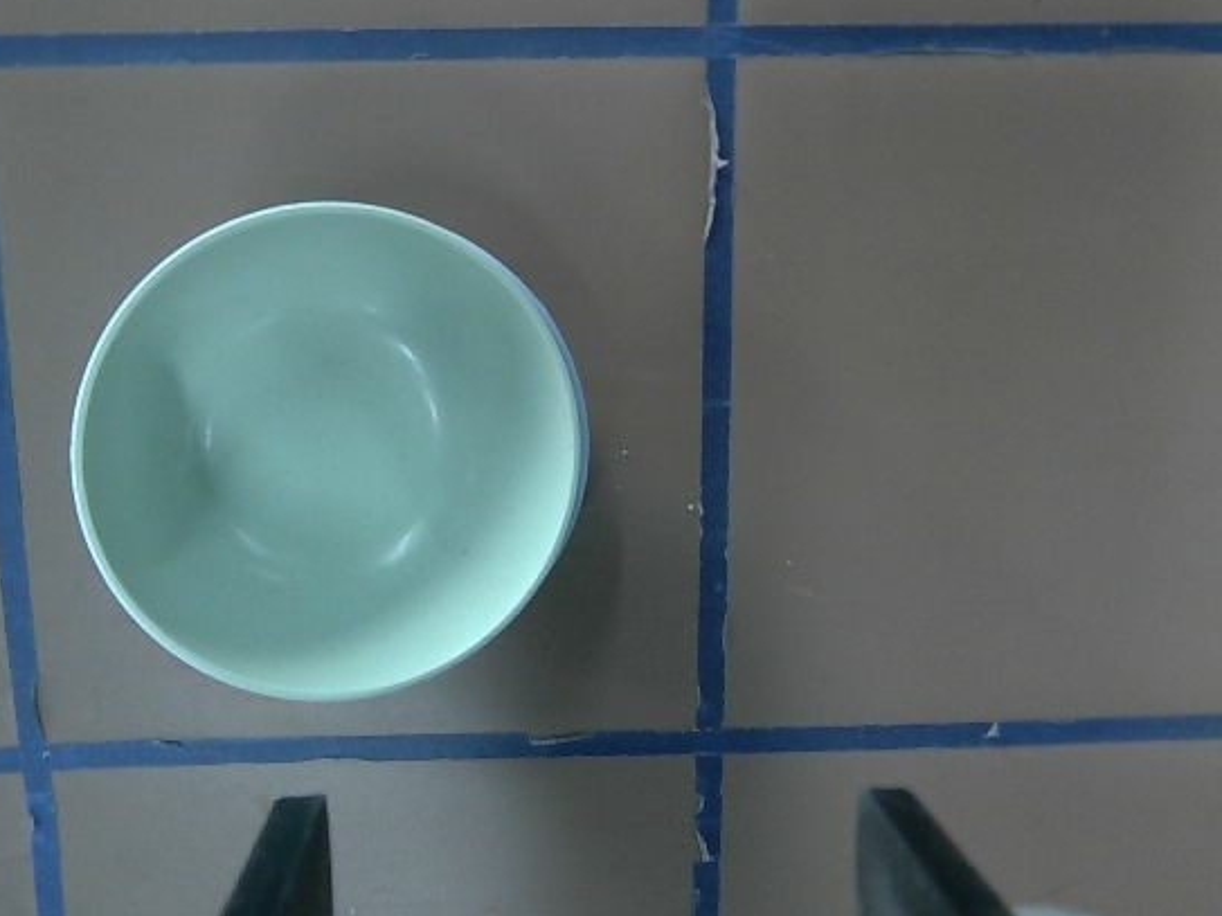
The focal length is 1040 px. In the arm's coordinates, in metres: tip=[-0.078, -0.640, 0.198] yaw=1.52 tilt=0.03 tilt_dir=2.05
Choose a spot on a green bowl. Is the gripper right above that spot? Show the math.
Green bowl: at (329, 424)
Spot straight below the gripper: (535, 564)
Offset right in the image ~ -0.067 m
Offset up in the image ~ 0.052 m
Image right, in the arm's axes = (cos(yaw), sin(yaw)) = (cos(1.52), sin(1.52)) = (0.051, 0.999)
Image up, in the arm's axes = (-sin(yaw), cos(yaw)) = (-0.999, 0.051)
Move = offset right * image right + offset up * image up = -0.067 * (0.051, 0.999) + 0.052 * (-0.999, 0.051) = (-0.055, -0.064) m
Target = tip + move = (-0.078, -0.640) + (-0.055, -0.064) = (-0.133, -0.704) m
Length of the move = sqrt((-0.055)**2 + (-0.064)**2) = 0.084 m
Lined up (within 0.02 m)? 0.084 >= 0.02, so no
